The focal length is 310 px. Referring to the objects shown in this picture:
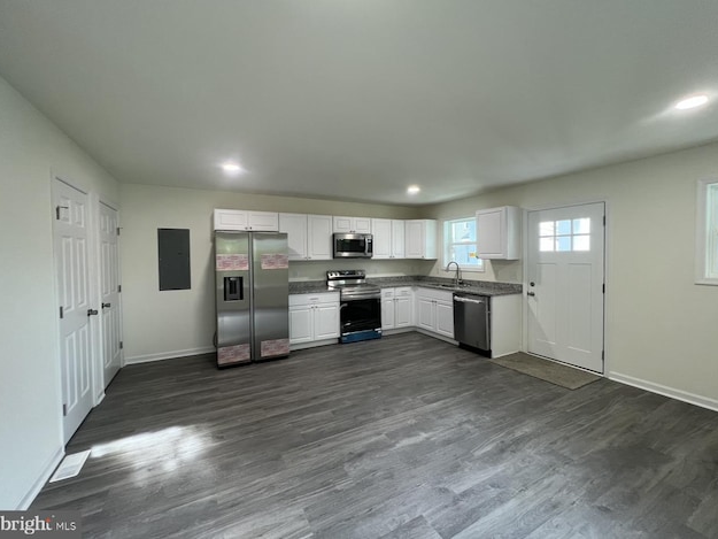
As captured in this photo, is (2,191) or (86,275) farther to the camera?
(86,275)

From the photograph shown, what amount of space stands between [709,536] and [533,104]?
278cm

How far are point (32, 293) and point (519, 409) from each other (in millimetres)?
4127

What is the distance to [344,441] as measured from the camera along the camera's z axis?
8.48 feet

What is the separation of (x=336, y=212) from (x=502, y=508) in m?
5.08

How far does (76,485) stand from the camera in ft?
6.96

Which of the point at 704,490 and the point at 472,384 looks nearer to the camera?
the point at 704,490

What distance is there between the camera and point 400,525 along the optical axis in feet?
5.78

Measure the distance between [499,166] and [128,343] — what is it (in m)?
5.60

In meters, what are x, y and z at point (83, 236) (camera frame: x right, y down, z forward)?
(-2.70, -0.33, 3.05)

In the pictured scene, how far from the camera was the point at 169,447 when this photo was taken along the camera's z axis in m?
2.53

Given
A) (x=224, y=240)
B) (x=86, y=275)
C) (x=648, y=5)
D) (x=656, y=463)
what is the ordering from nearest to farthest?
1. (x=648, y=5)
2. (x=656, y=463)
3. (x=86, y=275)
4. (x=224, y=240)

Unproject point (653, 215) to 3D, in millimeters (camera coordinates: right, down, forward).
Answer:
(3256, -596, 3365)

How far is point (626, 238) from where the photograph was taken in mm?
3593

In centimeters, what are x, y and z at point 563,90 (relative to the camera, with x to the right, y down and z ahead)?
(134, -117, 200)

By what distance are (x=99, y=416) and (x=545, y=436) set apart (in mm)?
4153

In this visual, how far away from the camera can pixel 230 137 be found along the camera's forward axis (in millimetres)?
2781

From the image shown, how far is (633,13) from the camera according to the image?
1.36 m

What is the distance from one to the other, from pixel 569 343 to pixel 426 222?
326cm

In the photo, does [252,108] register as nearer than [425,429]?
Yes

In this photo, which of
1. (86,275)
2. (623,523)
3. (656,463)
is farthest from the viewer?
(86,275)

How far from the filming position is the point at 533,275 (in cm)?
464

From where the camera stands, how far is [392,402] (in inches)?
128
